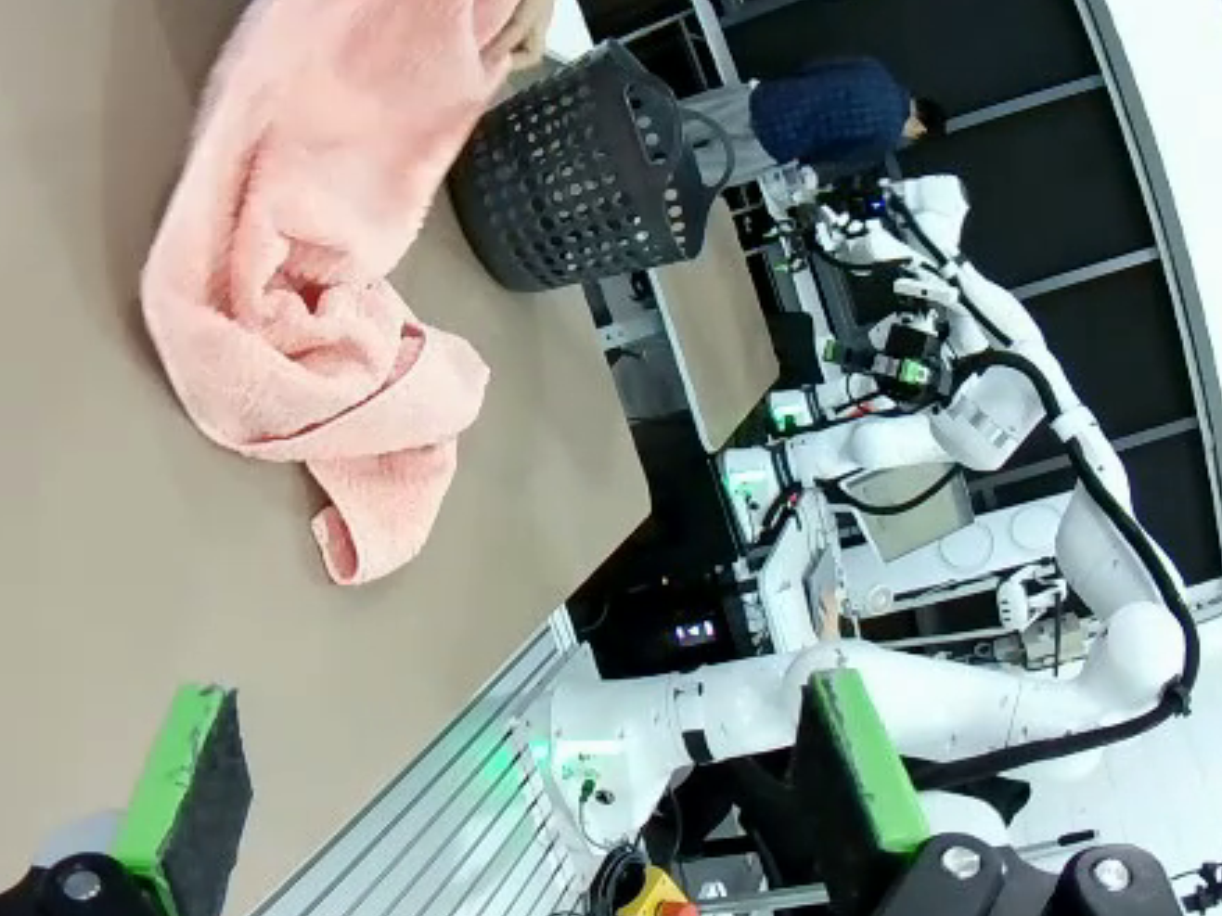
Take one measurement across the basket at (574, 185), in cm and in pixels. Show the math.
True size ≈ 20.5 cm
Opposite edges: (531, 87), (623, 272)
Size in pixels = sqrt((623 - 531)^2 + (272 - 87)^2) = 207 px
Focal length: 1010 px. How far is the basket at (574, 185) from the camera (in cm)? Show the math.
Distance = focal length * true size / size in pixels = 1010 * 20.5 / 207 = 100.0 cm
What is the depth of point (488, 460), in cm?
90.9
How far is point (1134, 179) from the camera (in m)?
3.79
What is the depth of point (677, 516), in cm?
223.0
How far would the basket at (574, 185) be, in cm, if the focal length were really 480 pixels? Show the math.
Distance = focal length * true size / size in pixels = 480 * 20.5 / 207 = 47.5 cm
